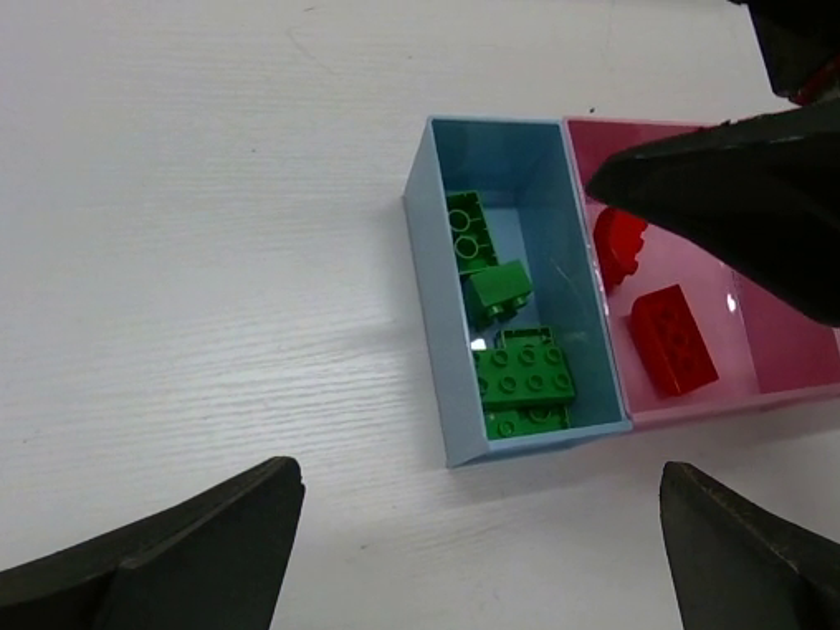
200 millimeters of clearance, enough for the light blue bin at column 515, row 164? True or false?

True.

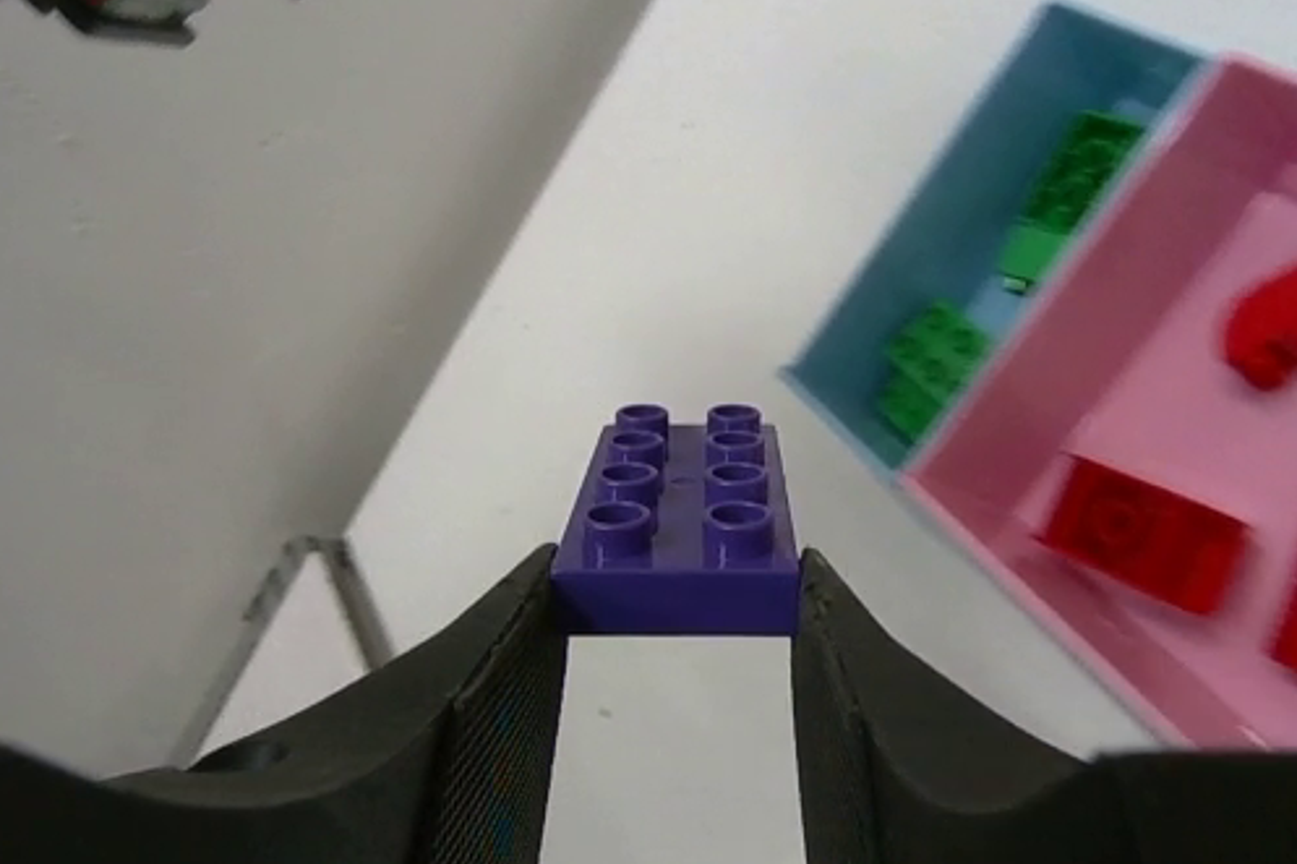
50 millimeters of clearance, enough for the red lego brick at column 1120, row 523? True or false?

True.

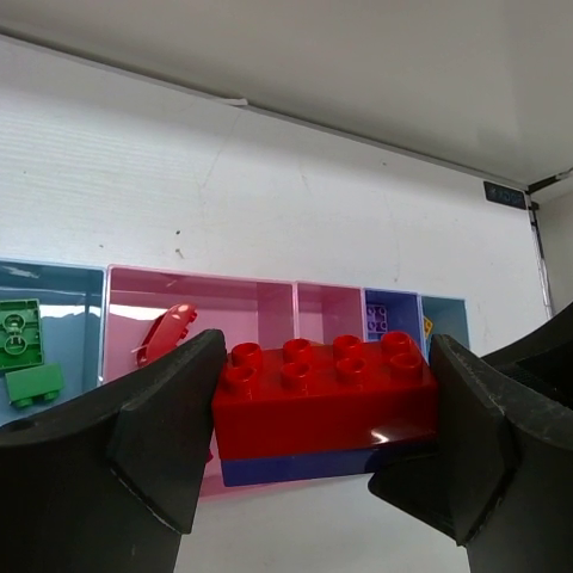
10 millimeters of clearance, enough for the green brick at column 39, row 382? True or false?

False.

